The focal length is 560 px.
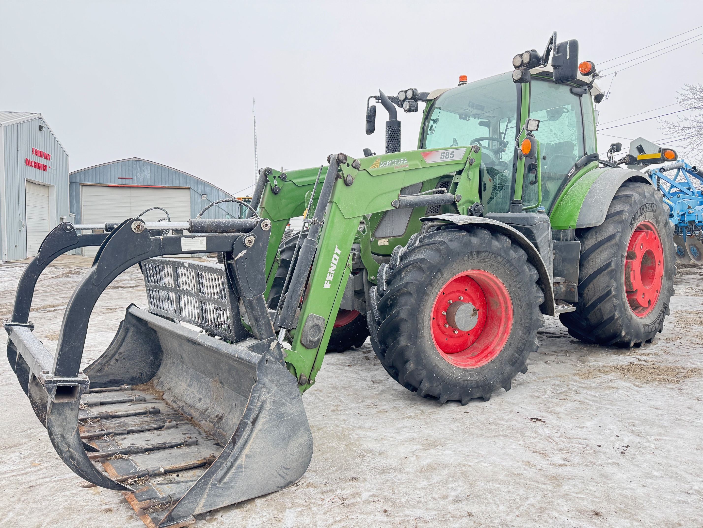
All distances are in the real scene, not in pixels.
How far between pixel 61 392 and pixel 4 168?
1961cm

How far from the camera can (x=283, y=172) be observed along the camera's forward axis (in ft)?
16.0

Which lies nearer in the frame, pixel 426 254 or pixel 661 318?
pixel 426 254

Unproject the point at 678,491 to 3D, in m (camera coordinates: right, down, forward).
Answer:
(1.54, 1.07, 2.63)

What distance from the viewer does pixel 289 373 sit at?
8.91 ft

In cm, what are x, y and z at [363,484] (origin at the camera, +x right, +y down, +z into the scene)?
(6, 108, 273)

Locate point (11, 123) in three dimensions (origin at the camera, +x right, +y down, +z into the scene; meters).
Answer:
(-11.61, -4.79, 19.03)

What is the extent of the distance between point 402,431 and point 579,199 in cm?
288

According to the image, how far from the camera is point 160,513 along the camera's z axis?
95.9 inches

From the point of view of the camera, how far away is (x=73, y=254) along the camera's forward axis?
24.6 m

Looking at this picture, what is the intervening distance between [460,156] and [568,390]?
1.99 meters

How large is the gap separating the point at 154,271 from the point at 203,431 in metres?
1.50

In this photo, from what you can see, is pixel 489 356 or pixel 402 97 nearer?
pixel 489 356

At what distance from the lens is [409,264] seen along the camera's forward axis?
366 cm

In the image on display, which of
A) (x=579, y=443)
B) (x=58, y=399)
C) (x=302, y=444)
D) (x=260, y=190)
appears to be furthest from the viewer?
(x=260, y=190)

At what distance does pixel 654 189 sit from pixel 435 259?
10.9ft

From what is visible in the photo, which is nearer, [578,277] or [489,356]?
[489,356]

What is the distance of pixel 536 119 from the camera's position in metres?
4.55

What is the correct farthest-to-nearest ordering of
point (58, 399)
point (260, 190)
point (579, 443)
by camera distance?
point (260, 190)
point (579, 443)
point (58, 399)

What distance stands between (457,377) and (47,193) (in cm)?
2270

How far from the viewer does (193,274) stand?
3715 mm

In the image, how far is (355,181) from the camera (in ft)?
12.1

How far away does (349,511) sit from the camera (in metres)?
2.48
